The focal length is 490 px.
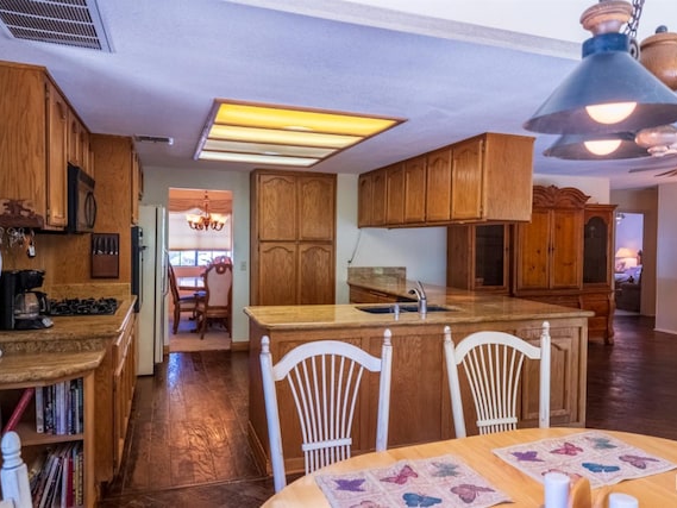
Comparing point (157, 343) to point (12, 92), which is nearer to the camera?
point (12, 92)

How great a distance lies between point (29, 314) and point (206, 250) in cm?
728

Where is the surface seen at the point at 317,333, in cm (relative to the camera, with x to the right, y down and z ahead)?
(-13, 48, 291)

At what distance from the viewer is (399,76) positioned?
234 cm

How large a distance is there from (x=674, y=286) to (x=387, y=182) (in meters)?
4.89

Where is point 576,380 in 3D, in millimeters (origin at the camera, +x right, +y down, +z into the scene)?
(1737, 920, 3534)

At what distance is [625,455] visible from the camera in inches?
58.6

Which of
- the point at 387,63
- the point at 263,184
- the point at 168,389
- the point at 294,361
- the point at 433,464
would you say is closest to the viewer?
the point at 433,464

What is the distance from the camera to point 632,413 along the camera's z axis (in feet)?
12.7

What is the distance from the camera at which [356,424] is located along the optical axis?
2.99m

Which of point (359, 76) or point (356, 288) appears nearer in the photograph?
point (359, 76)

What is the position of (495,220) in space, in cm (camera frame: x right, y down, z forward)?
(121, -26, 373)

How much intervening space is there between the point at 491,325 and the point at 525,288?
2.82m

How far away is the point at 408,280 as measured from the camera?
19.9ft

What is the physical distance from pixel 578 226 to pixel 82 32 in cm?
582

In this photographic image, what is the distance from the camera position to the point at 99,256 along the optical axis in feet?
12.2

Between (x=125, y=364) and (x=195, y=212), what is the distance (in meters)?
6.40

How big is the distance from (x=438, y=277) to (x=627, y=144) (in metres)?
4.92

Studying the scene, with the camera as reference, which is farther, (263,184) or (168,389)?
(263,184)

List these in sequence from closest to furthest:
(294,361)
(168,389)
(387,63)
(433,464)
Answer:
(433,464)
(294,361)
(387,63)
(168,389)

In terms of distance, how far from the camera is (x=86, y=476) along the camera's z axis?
224 cm

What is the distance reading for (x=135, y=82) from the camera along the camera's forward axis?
2.50m

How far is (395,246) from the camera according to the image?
616 cm
